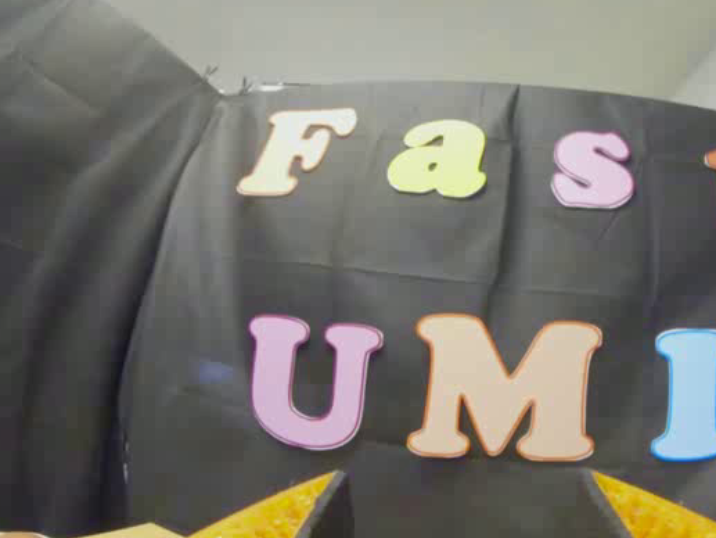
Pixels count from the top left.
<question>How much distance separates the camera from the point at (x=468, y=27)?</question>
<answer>Looks like 207.0cm.</answer>
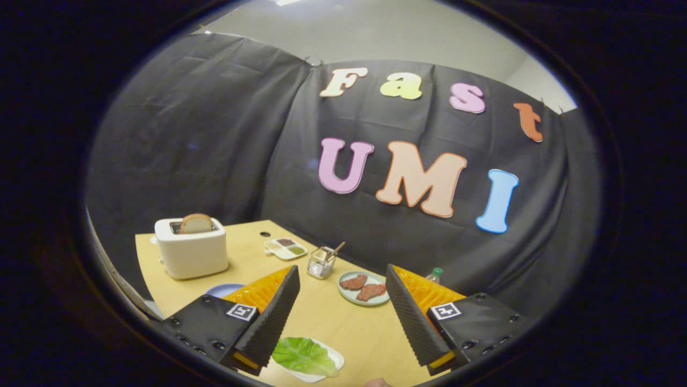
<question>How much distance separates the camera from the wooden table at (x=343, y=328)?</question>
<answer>Looks like 36.1cm.</answer>
